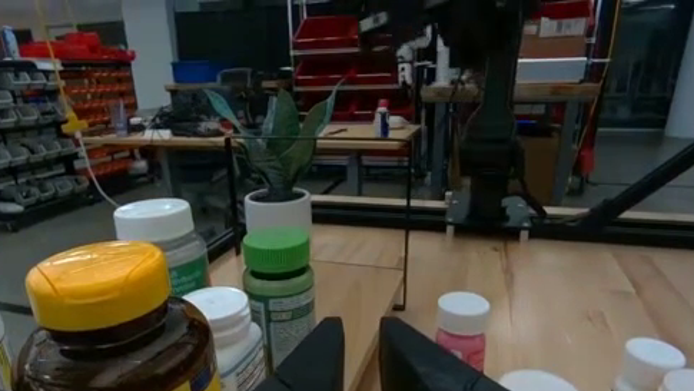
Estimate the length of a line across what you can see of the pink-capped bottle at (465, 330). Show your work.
Actual size ≈ 3.4 cm
Opposite edges: (438, 327), (485, 333)
Apparent size = sqrt((485 - 438)^2 + (333 - 327)^2) = 47 px
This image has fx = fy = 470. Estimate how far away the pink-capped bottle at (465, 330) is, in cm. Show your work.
Depth = focal length * actual size / apparent size = 470 * 3.4 / 47 = 34.0 cm
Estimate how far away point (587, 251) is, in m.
0.645
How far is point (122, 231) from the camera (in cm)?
30.4
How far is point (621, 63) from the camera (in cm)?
419.8
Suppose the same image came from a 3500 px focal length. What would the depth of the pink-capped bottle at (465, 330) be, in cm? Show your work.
Depth = focal length * actual size / apparent size = 3500 * 3.4 / 47 = 253.2 cm
